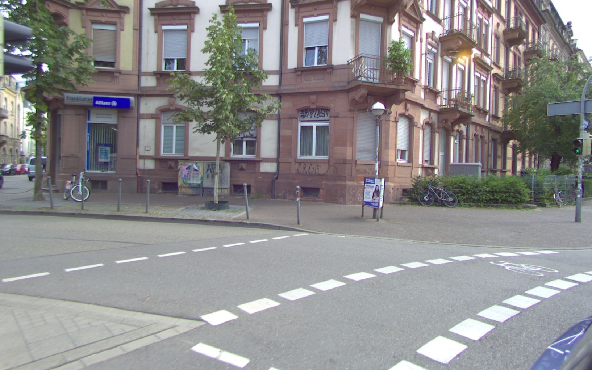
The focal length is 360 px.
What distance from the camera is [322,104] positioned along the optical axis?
48.9 ft

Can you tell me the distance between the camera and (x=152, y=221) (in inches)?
379

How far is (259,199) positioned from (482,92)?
17.0m

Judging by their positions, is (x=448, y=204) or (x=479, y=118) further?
(x=479, y=118)

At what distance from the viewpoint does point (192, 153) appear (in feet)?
52.3

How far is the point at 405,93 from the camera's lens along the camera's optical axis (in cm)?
1433

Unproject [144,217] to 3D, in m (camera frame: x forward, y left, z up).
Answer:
(9.90, 4.29, -0.88)

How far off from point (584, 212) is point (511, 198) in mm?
2524

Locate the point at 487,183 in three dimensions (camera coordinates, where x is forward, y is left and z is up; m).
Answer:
(16.53, -8.41, 0.09)

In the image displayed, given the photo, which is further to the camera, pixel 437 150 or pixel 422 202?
pixel 437 150

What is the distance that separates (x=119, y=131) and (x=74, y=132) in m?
1.93

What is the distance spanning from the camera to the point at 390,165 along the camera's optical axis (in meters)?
15.4

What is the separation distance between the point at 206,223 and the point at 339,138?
7.10 m

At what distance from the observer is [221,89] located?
1094 centimetres

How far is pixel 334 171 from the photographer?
48.6 ft

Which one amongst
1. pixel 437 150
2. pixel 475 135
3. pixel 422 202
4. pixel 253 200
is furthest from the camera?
pixel 475 135

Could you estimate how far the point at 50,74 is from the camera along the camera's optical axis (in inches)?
500

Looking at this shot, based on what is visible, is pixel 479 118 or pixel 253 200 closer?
pixel 253 200

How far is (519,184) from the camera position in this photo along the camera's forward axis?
1672cm

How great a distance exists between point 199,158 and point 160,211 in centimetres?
549

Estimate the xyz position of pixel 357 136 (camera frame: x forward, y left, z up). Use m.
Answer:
(14.72, -2.46, 1.91)

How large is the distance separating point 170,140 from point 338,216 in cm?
930

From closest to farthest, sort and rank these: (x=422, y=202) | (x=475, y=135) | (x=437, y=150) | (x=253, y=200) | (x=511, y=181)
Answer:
(x=253, y=200), (x=422, y=202), (x=511, y=181), (x=437, y=150), (x=475, y=135)
